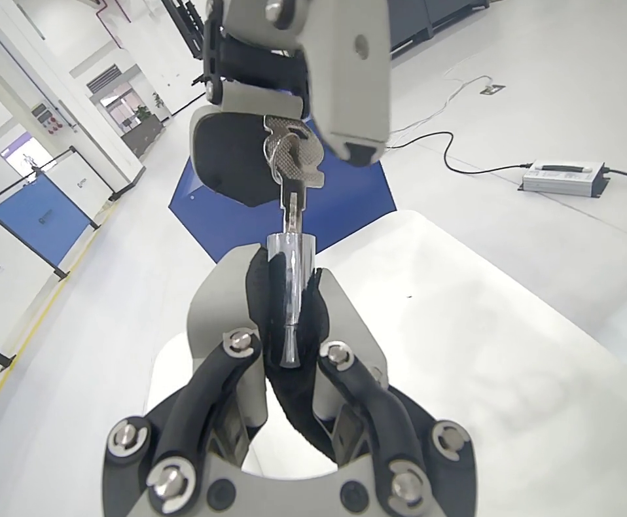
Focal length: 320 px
The spot at (611, 217) — depth?
Options: 24 feet | 13 feet | 7 feet | 4 feet
Answer: 4 feet
The spot at (82, 107) and the key seen at (296, 163): distance?
Options: 47 feet | 10 feet | 5 feet | 22 feet
Answer: 22 feet
Which is the closer of the two, the lock seen at (293, 252) or the spot at (578, 183)?
Options: the lock seen at (293, 252) | the spot at (578, 183)
Answer: the lock seen at (293, 252)
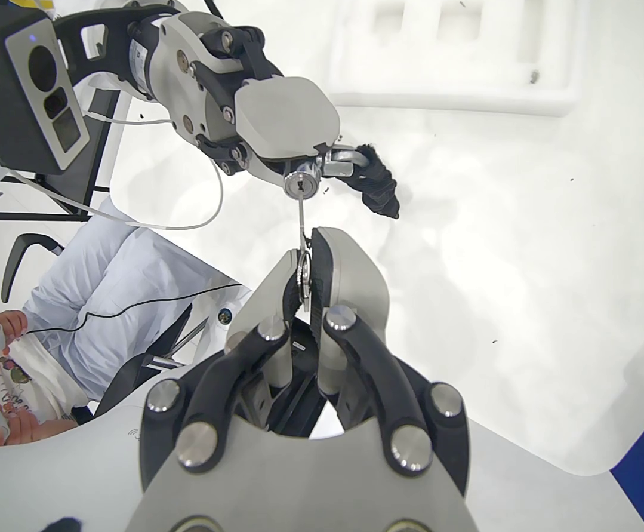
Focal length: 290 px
The spot at (101, 310) — depth? In feet, please. Roughly is fine.
Answer: 2 feet
The spot at (101, 310) and the spot at (451, 211): distance?
Options: 3 feet | 1 foot
Answer: 3 feet
Which is the closer of the two, the spot at (246, 457) or the spot at (549, 267)?
Options: the spot at (246, 457) | the spot at (549, 267)
Answer: the spot at (246, 457)
